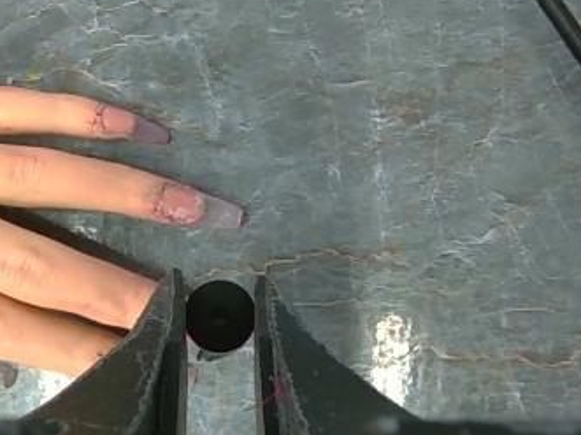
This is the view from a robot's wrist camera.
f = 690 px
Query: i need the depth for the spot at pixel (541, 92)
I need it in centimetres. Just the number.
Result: 19.5
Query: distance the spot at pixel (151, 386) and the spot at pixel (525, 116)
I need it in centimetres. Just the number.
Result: 14.3
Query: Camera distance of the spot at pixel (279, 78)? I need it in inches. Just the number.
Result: 7.7
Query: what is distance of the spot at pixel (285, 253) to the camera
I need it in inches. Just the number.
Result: 7.6
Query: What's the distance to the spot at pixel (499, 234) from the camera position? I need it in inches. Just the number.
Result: 7.6
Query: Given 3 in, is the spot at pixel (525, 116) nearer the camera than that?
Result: no
